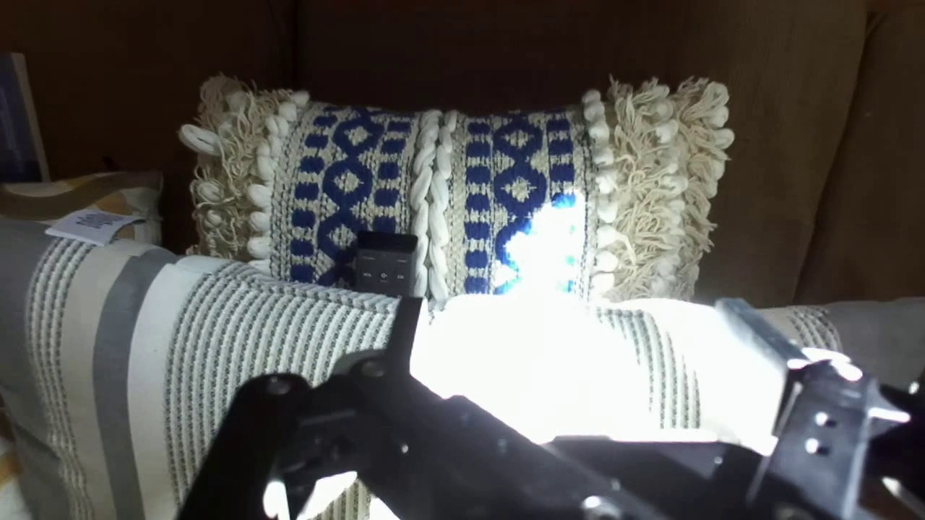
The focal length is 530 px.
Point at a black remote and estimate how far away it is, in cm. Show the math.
Location: (384, 266)
Endpoints: (350, 264), (416, 264)
Size in pixels = 416 − 350 = 66 px
True size ≈ 5.0 cm
Distance from the camera = focal length × true size / size in pixels = 530 × 5.0 / 66 = 40.2 cm
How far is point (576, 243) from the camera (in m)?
0.410
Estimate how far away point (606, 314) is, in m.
0.323
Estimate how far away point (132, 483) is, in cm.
32.8
